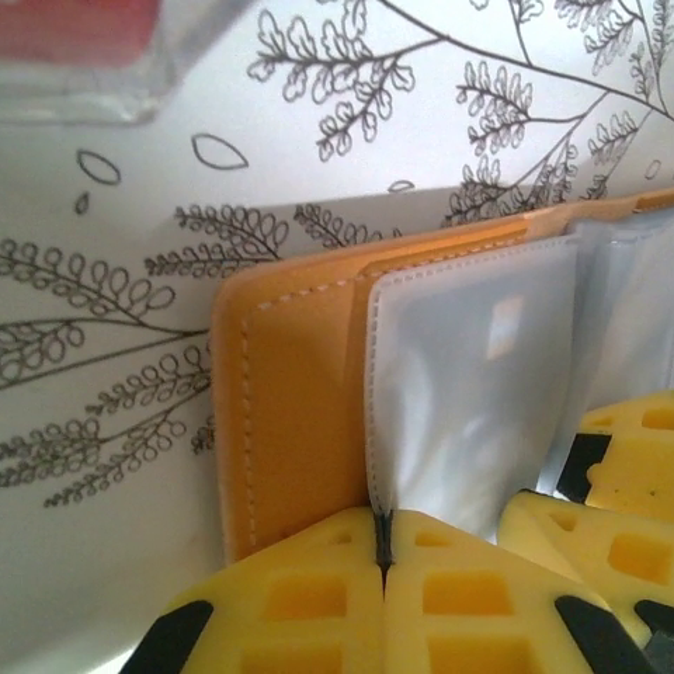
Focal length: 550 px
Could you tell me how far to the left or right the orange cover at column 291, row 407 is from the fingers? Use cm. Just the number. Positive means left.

1.3

